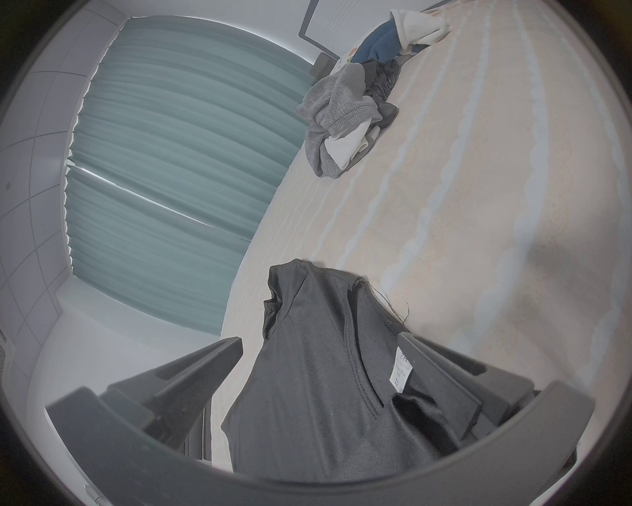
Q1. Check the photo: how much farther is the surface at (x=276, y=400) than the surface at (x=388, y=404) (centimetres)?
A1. Roughly 11.4 cm.

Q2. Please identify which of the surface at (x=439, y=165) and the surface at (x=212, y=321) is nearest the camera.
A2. The surface at (x=439, y=165).

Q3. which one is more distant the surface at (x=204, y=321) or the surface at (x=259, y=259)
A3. The surface at (x=204, y=321).

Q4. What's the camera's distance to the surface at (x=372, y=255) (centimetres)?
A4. Roughly 17.5 cm.

